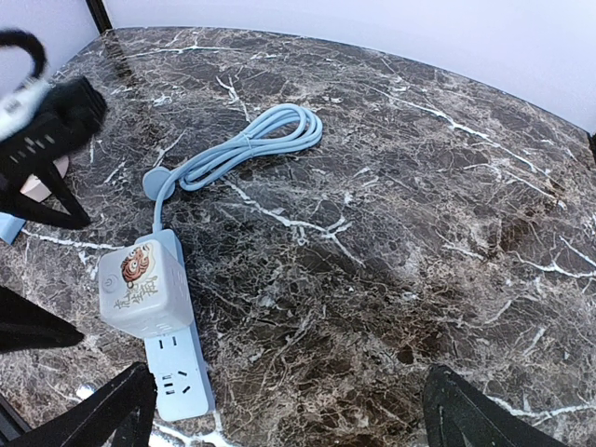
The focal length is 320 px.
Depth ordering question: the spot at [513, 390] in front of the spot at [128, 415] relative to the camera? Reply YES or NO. NO
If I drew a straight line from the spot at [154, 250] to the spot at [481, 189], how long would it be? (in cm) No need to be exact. Roughly 35 centimeters in a straight line.
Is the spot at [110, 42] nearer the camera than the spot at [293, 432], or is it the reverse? the spot at [293, 432]
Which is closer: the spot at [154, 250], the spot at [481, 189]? The spot at [154, 250], by the look of it.
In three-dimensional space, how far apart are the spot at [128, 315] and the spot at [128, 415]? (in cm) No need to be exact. approx 13 centimeters
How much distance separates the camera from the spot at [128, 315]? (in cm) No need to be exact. Its depth is about 19 centimeters.
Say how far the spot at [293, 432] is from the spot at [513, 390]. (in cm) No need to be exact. 21 centimeters or so.
